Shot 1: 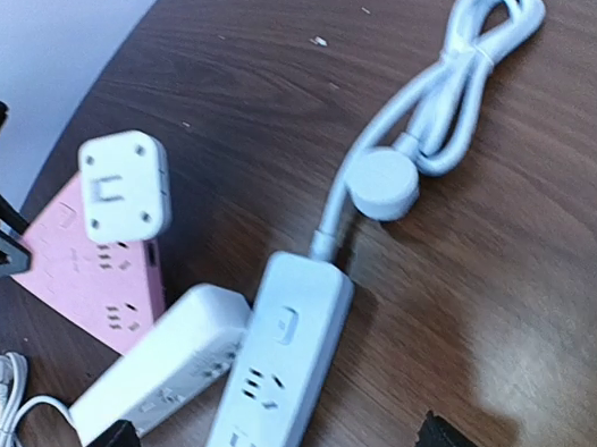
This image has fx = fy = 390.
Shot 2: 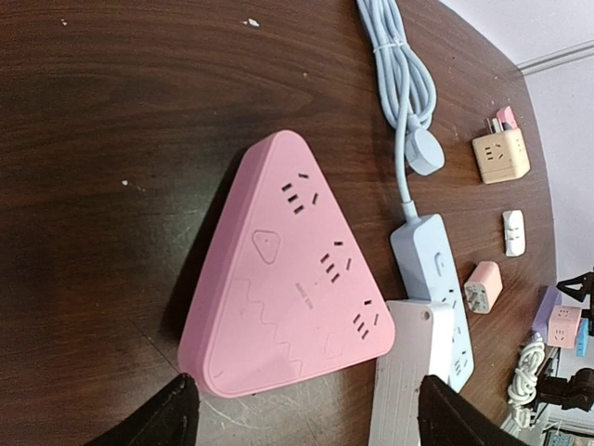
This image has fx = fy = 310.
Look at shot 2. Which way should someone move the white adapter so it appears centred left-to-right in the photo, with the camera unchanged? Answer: left
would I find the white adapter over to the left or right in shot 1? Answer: left
